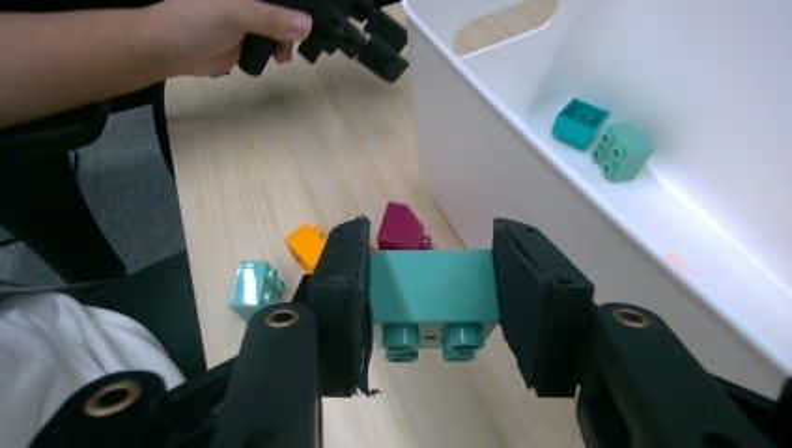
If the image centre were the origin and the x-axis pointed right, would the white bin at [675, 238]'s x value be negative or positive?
Positive
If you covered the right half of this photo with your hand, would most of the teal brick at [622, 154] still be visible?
No
